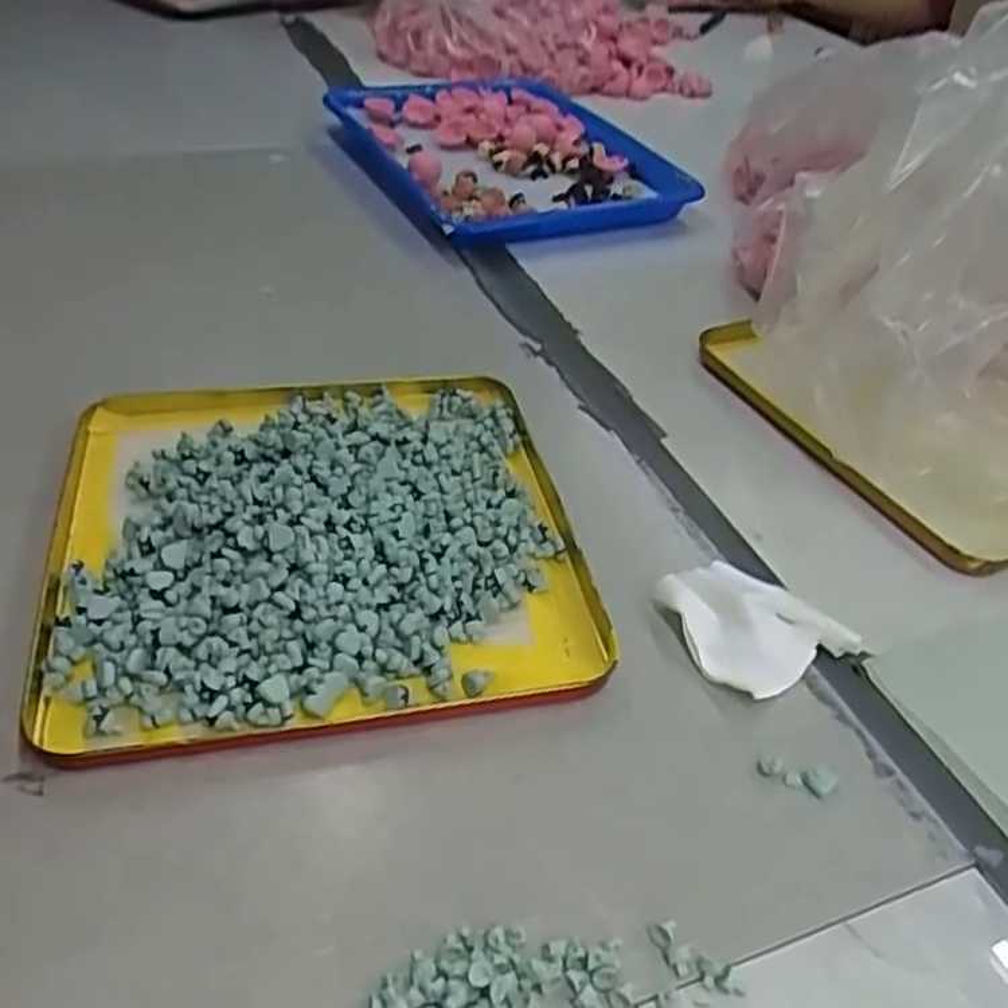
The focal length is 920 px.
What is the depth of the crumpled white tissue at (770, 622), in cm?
42.6
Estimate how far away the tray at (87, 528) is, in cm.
44.9
